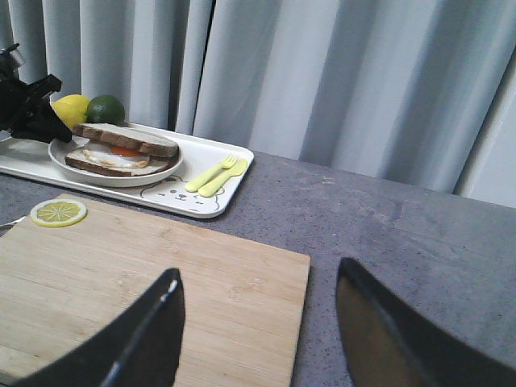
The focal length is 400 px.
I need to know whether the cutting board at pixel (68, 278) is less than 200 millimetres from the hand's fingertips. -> No
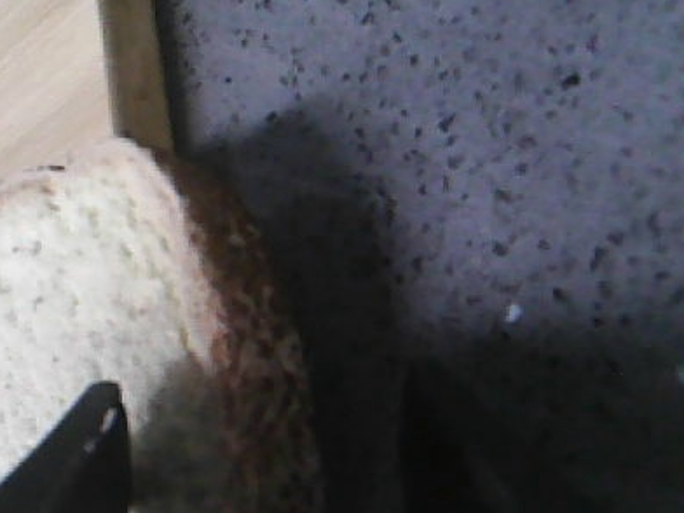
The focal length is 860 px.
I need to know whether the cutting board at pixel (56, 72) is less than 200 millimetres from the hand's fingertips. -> Yes
